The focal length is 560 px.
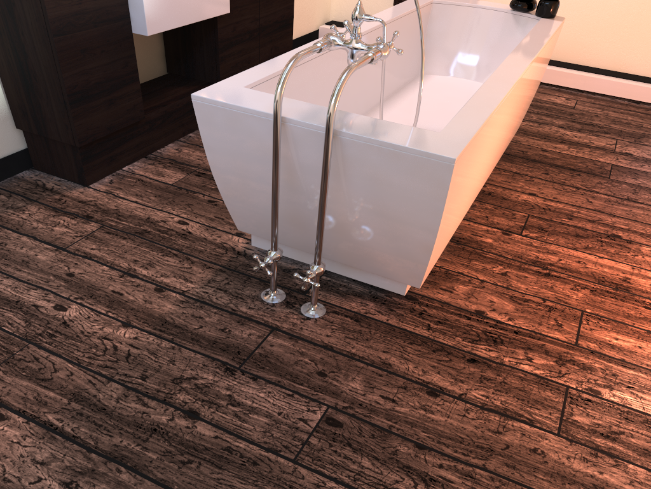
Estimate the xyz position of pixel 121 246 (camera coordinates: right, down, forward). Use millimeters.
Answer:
(-783, -80, 2158)

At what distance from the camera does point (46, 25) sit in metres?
2.06

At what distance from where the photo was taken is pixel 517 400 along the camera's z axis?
1.67 meters

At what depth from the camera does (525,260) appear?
2265 millimetres

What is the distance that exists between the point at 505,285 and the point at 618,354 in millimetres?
449

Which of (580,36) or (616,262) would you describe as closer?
(616,262)

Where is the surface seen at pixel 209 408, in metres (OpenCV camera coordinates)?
(-0.32, 0.39, 1.57)

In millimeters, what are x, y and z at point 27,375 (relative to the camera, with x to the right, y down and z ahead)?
(-857, 310, 1618)

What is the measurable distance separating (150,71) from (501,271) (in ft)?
7.24

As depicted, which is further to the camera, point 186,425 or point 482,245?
point 482,245

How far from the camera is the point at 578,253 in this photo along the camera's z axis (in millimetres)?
2334

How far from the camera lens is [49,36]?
2.09m

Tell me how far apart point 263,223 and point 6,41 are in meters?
1.27

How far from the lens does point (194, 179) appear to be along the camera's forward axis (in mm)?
2633

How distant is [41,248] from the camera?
211 centimetres

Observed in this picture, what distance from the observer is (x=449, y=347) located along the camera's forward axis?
1.83 meters

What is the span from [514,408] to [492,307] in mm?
452

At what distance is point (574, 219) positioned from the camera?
2.57 m

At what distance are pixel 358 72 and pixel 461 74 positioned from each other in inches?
38.8

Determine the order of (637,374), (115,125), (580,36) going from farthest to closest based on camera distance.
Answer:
(580,36) → (115,125) → (637,374)

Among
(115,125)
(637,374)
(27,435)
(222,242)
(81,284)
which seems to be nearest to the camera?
(27,435)

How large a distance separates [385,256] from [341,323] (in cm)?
27

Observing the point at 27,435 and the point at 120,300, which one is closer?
the point at 27,435
